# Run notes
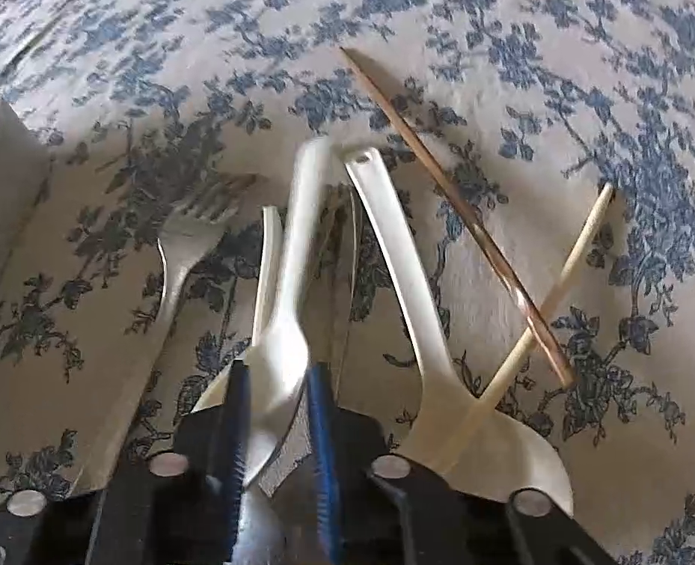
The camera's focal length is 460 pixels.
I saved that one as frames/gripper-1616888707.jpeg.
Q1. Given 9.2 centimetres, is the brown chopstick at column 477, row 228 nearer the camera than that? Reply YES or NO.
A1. NO.

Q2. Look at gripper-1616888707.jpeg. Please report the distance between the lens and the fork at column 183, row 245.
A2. ~18.2 centimetres.

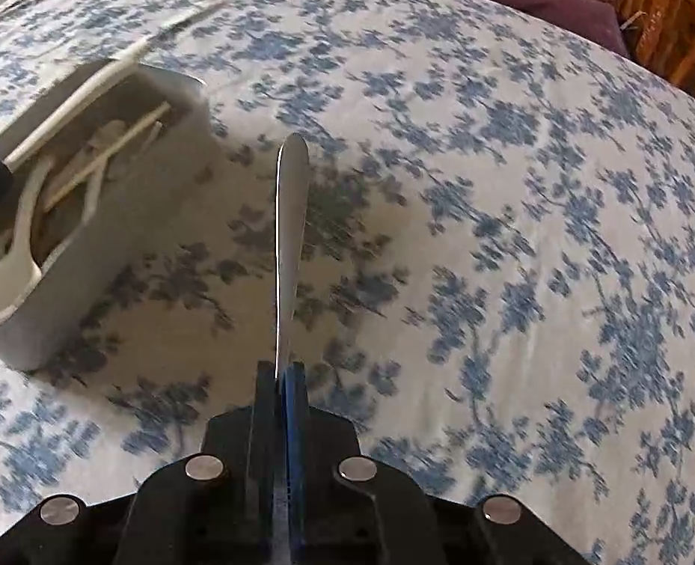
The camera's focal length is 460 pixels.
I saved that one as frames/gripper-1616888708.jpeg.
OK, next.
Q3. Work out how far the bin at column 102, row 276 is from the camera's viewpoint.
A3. ~22.9 centimetres.

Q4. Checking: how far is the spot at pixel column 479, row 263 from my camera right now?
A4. ~27.8 centimetres.

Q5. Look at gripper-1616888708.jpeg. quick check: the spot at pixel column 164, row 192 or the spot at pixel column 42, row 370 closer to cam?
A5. The spot at pixel column 42, row 370.

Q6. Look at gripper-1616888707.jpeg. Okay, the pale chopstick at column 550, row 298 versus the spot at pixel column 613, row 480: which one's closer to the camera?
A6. The spot at pixel column 613, row 480.

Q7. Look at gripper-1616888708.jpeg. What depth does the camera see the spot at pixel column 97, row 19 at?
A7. ~41.2 centimetres.

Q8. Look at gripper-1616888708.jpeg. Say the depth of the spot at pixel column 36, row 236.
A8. ~23.1 centimetres.

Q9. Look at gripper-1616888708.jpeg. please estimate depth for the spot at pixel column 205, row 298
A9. ~24.4 centimetres.

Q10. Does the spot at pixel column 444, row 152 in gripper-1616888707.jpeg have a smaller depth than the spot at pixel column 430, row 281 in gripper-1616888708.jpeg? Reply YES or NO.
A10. YES.

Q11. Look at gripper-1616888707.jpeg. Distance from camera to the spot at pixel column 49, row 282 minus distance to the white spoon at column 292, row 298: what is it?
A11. ~3.5 centimetres.

